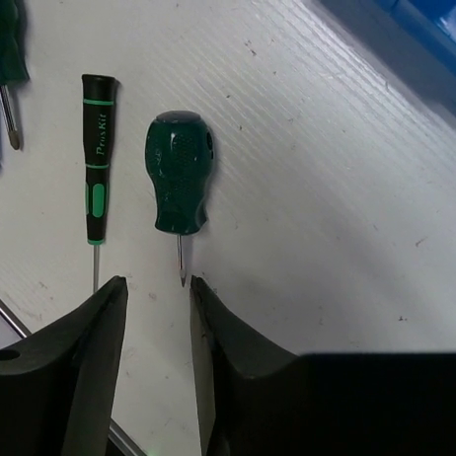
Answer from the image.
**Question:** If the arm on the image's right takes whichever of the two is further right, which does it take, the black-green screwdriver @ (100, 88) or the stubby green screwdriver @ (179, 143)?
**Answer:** the stubby green screwdriver

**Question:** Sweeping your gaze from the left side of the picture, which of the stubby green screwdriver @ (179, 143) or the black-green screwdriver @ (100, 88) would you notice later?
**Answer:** the stubby green screwdriver

